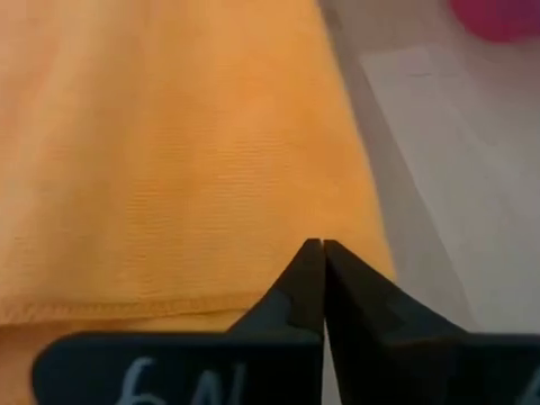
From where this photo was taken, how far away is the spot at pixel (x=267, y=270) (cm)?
14.2 cm
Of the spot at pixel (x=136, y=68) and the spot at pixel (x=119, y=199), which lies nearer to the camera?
the spot at pixel (x=119, y=199)
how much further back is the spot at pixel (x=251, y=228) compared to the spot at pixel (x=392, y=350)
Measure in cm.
10.4 cm
